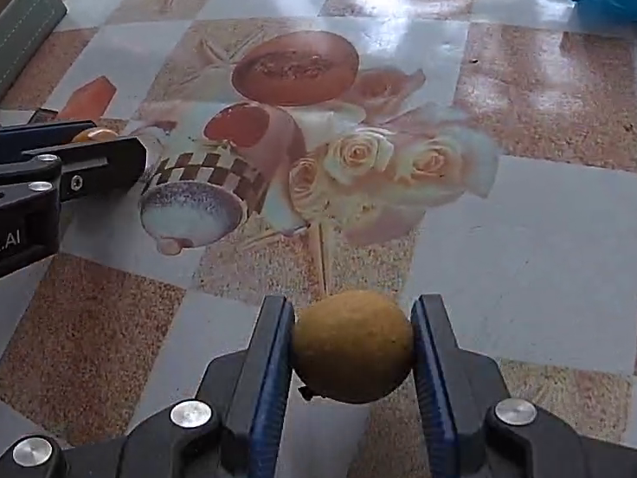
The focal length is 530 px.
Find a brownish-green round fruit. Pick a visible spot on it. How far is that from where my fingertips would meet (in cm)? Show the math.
Where the fingertips would meet: pixel (352, 327), depth ≈ 12.9 cm
Brownish-green round fruit: pixel (350, 344), depth ≈ 10.3 cm
Ahead = object depth - fingertip depth = 10.3 - 12.9 = -2.6 cm
Right of the fingertips ≈ -0.1 cm
Down from the fingertips ≈ -0.4 cm
Distance = √(ahead² + right² + down²) = √((-2.6)² + (-0.1)² + (-0.4)²) = 2.6 cm
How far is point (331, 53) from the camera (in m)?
0.207
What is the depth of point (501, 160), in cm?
16.1
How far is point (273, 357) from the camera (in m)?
0.096
